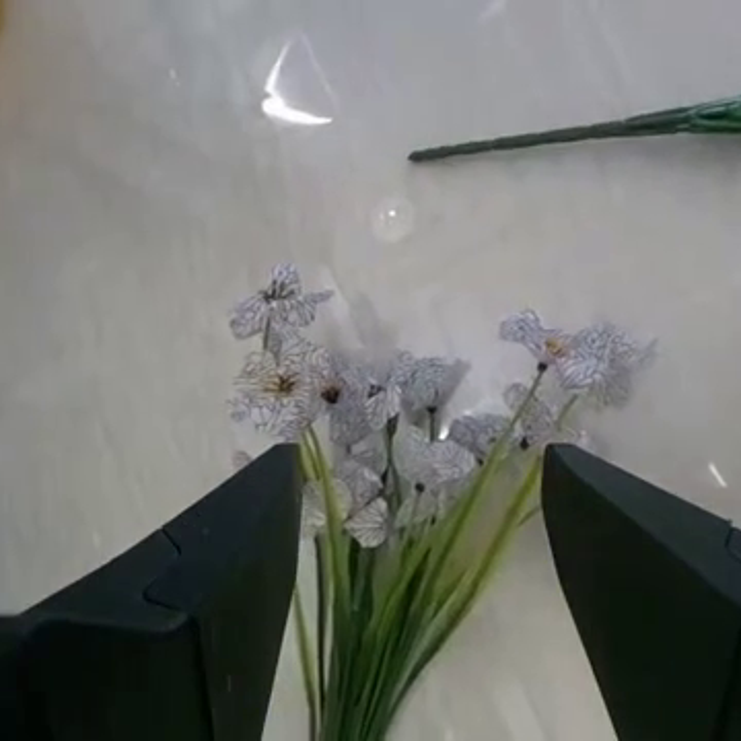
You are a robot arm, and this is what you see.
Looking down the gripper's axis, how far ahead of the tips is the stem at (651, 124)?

16.5 cm

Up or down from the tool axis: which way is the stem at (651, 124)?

up

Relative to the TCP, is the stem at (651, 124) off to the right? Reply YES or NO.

YES

